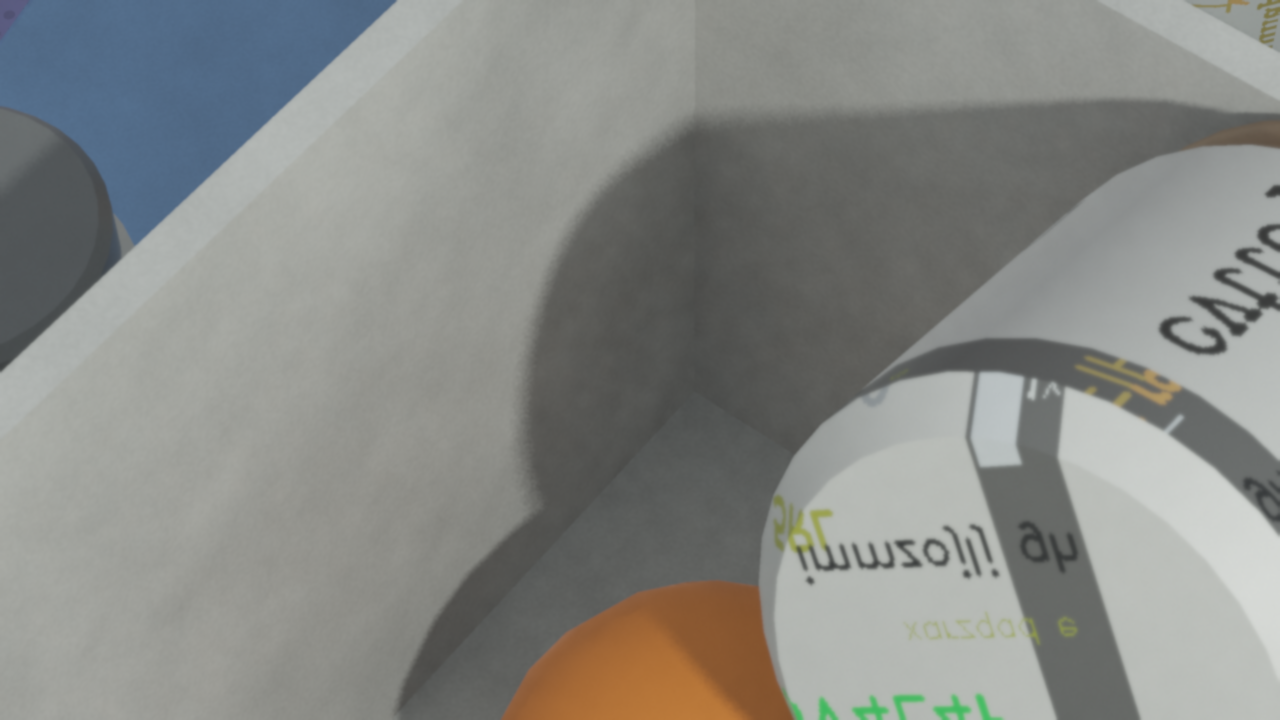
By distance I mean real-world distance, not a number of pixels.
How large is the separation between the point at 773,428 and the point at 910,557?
224 mm

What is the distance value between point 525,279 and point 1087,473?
0.180 m

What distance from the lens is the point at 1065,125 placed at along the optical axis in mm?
530

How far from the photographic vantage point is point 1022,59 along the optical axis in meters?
0.526

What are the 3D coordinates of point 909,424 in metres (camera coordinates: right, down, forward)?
(0.033, 0.008, 0.427)

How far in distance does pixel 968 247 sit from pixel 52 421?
17.0 cm

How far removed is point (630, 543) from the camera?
2.126 feet

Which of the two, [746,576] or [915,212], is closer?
[915,212]

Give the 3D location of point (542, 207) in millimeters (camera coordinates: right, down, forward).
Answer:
(-16, -25, 566)

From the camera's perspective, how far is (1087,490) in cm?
41.3

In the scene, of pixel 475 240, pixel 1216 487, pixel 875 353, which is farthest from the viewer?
pixel 875 353

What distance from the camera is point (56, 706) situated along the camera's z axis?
20.30 inches

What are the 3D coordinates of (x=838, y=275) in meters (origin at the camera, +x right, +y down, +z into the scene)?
(0.035, -0.015, 0.604)

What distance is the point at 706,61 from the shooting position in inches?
22.98

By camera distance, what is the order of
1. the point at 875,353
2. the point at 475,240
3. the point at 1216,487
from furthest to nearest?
the point at 875,353 > the point at 475,240 > the point at 1216,487

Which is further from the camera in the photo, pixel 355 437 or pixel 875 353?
pixel 875 353

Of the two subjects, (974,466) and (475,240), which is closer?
(974,466)

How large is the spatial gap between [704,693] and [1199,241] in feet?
0.412

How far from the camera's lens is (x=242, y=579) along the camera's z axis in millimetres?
546

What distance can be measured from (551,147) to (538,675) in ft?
0.280

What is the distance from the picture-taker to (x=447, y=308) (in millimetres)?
556

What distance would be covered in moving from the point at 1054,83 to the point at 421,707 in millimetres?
180

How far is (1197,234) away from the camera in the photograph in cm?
45.0
